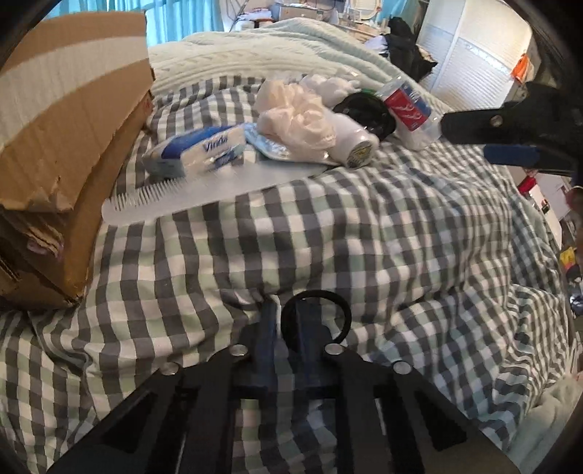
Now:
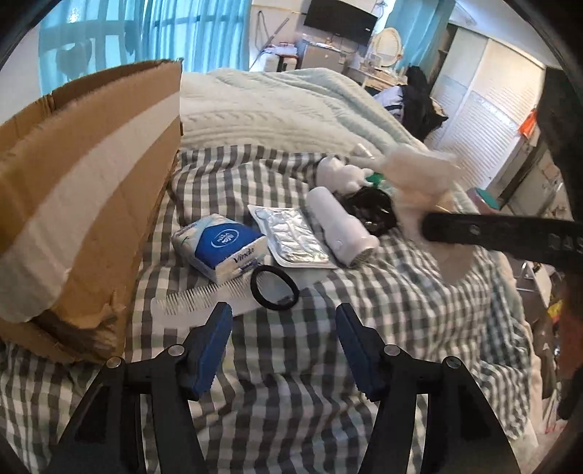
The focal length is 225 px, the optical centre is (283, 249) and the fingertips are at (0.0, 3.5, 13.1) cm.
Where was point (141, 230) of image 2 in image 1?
[104, 144]
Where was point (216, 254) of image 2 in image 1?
[183, 146]
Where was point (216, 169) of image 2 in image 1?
[192, 101]
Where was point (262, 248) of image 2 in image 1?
[238, 138]
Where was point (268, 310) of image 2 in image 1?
[250, 197]
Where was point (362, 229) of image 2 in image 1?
[353, 123]
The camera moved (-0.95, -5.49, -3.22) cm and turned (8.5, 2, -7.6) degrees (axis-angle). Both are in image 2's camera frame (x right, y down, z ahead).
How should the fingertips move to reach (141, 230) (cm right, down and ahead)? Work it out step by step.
Same point in image 1: (104, 144)
Lens distortion: too large to triangulate
Depth ≈ 13.8 cm
Right of the camera ≈ -10.2 cm
Down from the camera ≈ -1.4 cm
Offset = (right, down, depth) - fingertips = (-10.2, -1.4, 13.8) - (0.0, 3.5, 13.1) = (-10.2, -4.9, 0.7) cm
Between the fingers? no
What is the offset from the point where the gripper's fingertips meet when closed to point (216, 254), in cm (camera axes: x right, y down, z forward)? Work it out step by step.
Same point in image 1: (183, 146)
Lens distortion: too large to triangulate
Depth ≈ 15.3 cm
Right of the camera ≈ -4.7 cm
Down from the camera ≈ 0.4 cm
Offset = (right, down, depth) - fingertips = (-4.7, 0.4, 15.3) - (0.0, 3.5, 13.1) = (-4.7, -3.1, 2.2) cm
Between the fingers? no
